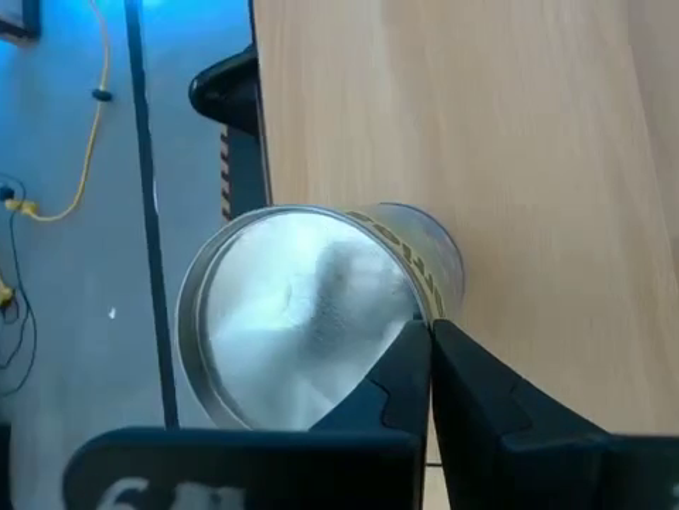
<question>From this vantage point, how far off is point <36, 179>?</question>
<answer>2.21 m</answer>
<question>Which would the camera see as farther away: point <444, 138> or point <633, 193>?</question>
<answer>Point <444, 138></answer>
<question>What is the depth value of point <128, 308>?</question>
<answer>1.84 m</answer>
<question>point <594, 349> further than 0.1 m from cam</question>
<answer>Yes</answer>
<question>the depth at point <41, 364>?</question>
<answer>2.14 m</answer>
